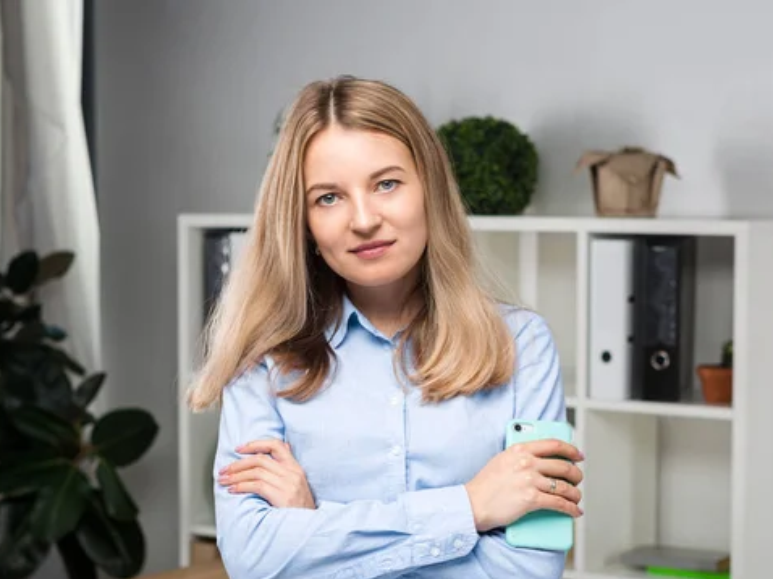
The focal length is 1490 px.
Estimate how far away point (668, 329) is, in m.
3.281
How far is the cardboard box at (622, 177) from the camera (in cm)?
331.1
